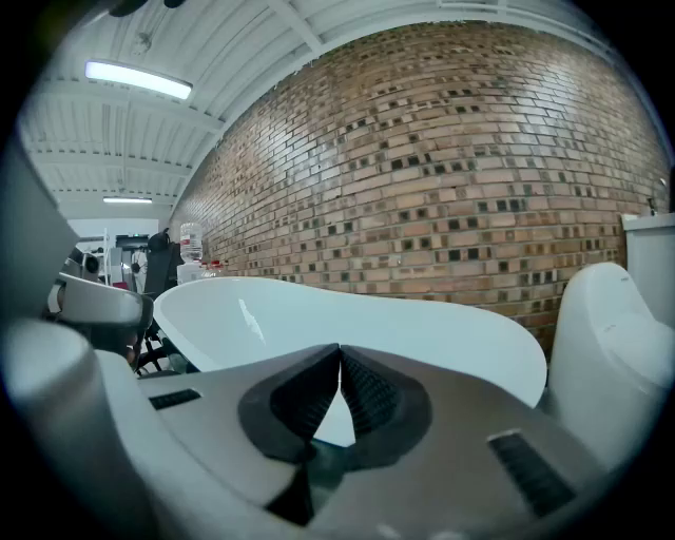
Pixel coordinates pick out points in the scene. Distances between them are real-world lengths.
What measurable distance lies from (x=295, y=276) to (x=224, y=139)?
6.328ft

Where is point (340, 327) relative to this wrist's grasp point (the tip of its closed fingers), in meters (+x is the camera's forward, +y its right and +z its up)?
(0.583, 0.003, -0.225)

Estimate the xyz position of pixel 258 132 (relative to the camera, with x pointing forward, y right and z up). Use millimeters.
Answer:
(980, -673, 1098)

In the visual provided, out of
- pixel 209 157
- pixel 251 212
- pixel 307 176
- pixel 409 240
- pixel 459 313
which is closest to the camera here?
pixel 459 313

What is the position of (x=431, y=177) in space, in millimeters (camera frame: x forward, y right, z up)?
(534, 363, 354)

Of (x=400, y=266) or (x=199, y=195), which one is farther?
(x=199, y=195)

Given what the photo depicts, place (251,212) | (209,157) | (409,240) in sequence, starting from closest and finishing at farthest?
1. (409,240)
2. (251,212)
3. (209,157)

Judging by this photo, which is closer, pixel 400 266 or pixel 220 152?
pixel 400 266

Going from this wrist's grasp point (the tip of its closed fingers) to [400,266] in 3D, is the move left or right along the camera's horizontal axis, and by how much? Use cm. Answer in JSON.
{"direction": "right", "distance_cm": 25.1}

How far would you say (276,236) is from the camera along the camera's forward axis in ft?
3.075

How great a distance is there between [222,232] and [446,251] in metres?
1.745

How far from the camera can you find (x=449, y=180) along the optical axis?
0.503 meters

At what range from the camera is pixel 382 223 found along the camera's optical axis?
0.647 meters

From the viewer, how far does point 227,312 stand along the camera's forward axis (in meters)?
0.694

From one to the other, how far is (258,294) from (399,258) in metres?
0.767

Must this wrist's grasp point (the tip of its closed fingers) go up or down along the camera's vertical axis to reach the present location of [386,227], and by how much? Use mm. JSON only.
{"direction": "up", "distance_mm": 217}

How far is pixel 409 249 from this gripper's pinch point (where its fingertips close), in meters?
0.587

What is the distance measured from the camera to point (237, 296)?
30.45 inches

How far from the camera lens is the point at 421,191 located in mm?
561

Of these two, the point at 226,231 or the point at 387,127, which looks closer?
the point at 387,127

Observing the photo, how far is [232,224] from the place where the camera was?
1.190 m

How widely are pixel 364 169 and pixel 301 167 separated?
392 millimetres

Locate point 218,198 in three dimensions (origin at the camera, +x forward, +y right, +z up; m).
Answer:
(1.313, -1.251, 0.691)

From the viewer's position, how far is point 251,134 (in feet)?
3.371

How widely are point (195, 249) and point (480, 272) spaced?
2.208m

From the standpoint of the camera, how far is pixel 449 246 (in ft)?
1.755

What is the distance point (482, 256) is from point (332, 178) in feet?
2.438
